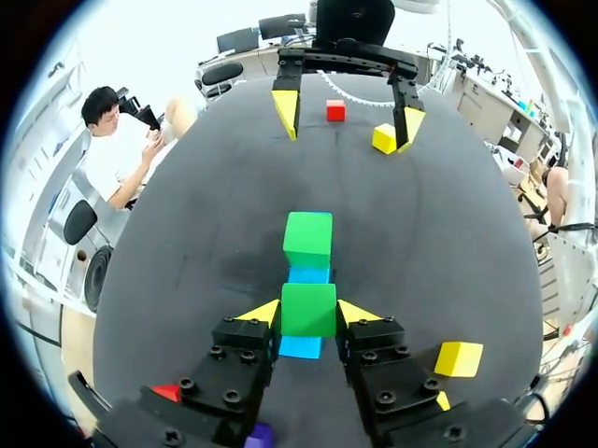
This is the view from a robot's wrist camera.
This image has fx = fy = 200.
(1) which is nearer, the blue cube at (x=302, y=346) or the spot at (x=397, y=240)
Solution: The blue cube at (x=302, y=346) is the nearer one.
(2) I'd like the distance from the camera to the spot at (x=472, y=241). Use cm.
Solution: It's 17.5 centimetres away.
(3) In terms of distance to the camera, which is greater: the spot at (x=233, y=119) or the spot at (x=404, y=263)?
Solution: The spot at (x=233, y=119) is farther.
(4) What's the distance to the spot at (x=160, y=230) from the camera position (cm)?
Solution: That's 21.9 centimetres.
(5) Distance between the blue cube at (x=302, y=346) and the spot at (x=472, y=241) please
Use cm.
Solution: That's roughly 21.9 centimetres.
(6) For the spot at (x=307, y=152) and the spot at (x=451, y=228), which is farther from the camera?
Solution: It would be the spot at (x=307, y=152).
